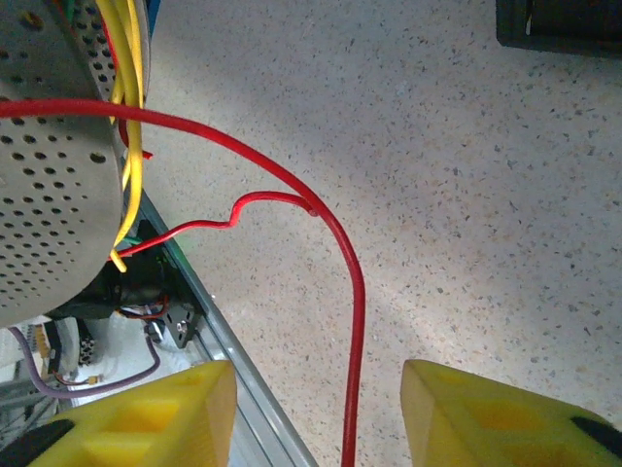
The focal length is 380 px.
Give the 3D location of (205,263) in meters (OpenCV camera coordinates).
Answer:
(-0.124, 0.030, 0.443)

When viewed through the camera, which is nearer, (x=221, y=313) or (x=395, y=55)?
(x=395, y=55)

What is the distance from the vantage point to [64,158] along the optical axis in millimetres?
89

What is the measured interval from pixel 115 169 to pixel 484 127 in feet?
0.66

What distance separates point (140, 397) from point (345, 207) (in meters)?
0.24

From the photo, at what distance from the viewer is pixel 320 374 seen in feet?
1.03

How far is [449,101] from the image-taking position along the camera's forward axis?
0.24m

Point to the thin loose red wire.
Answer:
(357, 293)

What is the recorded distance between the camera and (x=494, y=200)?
21.7 cm

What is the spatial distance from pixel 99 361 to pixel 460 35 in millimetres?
789

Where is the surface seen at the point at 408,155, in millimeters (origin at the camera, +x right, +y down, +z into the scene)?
(65, -55, 257)

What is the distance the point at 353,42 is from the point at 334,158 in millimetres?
89

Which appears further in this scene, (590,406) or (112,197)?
(590,406)

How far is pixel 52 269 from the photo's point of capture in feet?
0.40

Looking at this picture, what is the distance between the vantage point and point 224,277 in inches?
16.36

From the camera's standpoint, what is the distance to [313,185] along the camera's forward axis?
321 millimetres

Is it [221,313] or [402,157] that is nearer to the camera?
[402,157]

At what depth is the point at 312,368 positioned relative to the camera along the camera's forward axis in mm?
319
